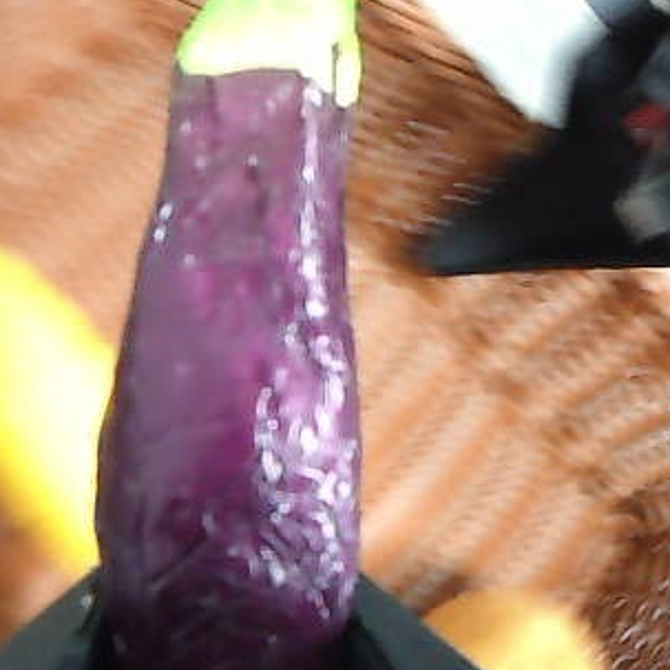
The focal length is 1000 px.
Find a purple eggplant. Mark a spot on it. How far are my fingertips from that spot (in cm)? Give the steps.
Where the fingertips would meet: pixel (221, 599), depth ≈ 13.3 cm
Purple eggplant: pixel (239, 465), depth ≈ 9.4 cm
Ahead = object depth − fingertip depth = 9.4 − 13.3 = -3.9 cm
Right of the fingertips ≈ 0.2 cm
Down from the fingertips ≈ -2.0 cm
Straight-line distance = √(ahead² + right² + down²) = √((-3.9)² + 0.2² + (-2.0)²) = 4.4 cm
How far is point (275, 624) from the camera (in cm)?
9.5
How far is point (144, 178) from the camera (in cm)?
36.4
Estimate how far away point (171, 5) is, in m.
0.357
